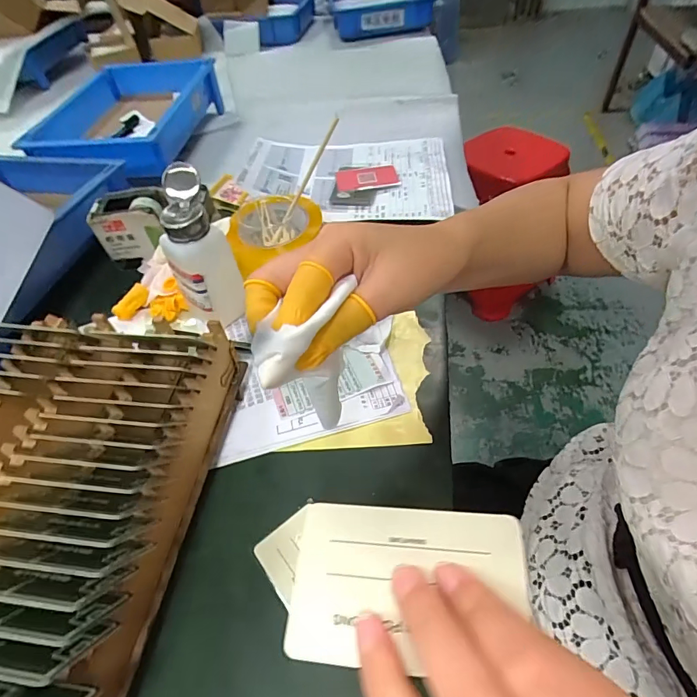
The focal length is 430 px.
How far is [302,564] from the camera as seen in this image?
0.172 meters

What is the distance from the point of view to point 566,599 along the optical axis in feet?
1.141

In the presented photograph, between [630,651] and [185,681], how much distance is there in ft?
0.982

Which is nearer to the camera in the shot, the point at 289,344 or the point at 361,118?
the point at 289,344

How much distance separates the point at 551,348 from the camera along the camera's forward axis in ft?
4.356

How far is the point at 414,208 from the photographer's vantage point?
1.859ft

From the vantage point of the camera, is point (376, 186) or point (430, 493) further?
point (376, 186)

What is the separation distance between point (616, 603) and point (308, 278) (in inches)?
12.60

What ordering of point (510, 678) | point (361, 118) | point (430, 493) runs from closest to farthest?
1. point (510, 678)
2. point (430, 493)
3. point (361, 118)

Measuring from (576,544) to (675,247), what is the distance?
24.6 centimetres

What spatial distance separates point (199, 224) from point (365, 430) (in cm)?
23.7

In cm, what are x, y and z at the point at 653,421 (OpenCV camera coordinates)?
(18.3, 4.4, 26.0)

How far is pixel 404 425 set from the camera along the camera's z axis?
1.232 feet

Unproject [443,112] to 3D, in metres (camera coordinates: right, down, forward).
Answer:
(0.156, -0.389, 0.714)

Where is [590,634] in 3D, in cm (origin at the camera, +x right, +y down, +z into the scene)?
(18.1, 21.5, 32.5)

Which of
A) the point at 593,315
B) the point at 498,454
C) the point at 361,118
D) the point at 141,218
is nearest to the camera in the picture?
the point at 141,218

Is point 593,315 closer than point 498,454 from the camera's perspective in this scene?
No

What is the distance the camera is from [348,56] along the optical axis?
3.114 ft

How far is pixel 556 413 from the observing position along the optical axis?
1.184 metres

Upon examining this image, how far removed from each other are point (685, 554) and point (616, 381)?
1156 mm

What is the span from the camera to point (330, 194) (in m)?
0.605

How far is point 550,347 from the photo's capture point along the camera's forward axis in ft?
4.370

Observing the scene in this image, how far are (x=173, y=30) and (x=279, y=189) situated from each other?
0.580 m
